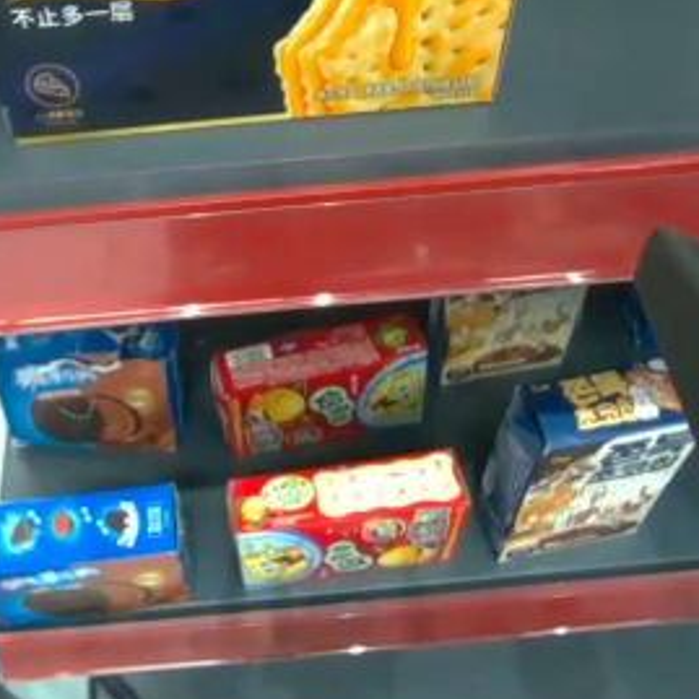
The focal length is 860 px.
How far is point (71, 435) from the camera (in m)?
0.59
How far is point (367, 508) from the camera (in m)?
0.52
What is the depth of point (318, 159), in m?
0.25
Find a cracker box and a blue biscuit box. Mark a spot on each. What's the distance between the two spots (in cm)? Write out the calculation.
Cracker box: pixel (354, 518), depth ≈ 52.4 cm
Blue biscuit box: pixel (66, 557), depth ≈ 49.3 cm
Gap across the image ≈ 17.0 cm
Depth gap = 52.4 − 49.3 = 3.1 cm
Total distance = √(gap across the image² + depth gap²) = √(17.0² + 3.1²) = 17.3 cm
